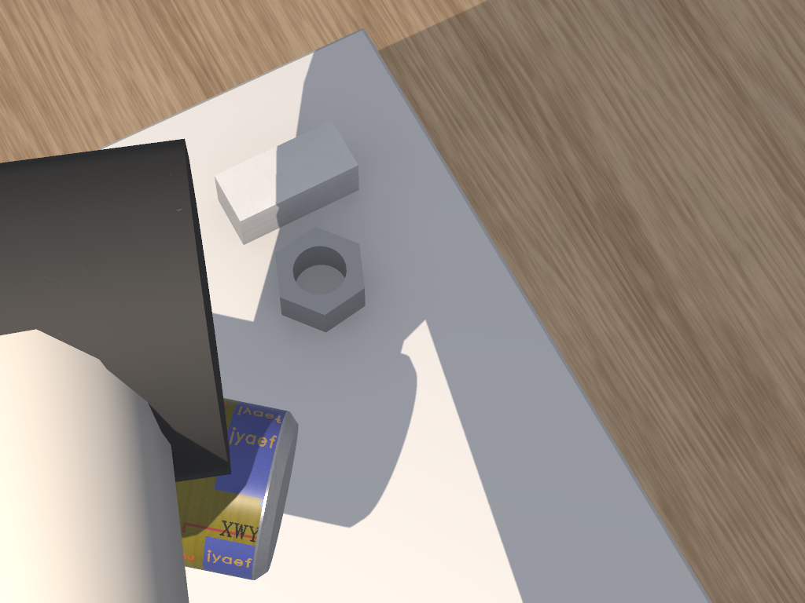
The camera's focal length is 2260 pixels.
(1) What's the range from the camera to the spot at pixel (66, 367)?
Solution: 55 centimeters.
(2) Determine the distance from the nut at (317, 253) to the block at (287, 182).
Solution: 4 centimeters.
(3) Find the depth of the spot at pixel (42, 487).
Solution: 52 centimeters.
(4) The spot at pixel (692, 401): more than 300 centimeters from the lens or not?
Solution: Nope.
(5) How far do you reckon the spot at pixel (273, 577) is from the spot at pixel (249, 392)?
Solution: 9 centimeters.
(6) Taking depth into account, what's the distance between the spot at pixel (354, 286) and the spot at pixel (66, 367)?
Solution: 47 centimeters.
